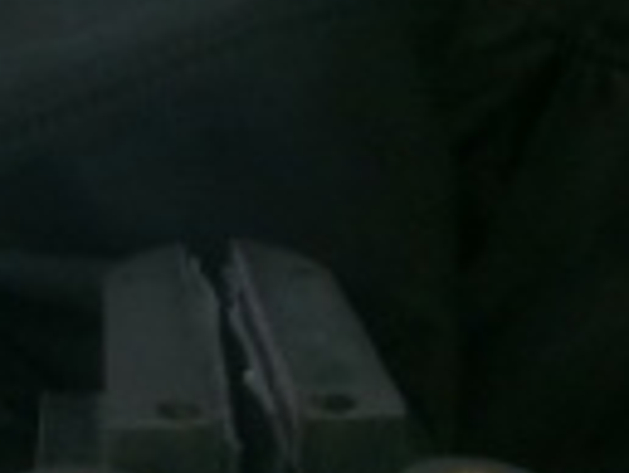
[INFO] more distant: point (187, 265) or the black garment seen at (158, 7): the black garment seen at (158, 7)
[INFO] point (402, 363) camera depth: 11.0 centimeters
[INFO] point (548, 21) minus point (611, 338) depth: 3.6 centimeters
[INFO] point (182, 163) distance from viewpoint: 13.0 centimeters
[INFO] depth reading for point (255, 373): 9.2 centimeters
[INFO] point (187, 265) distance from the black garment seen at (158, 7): 4.7 centimeters
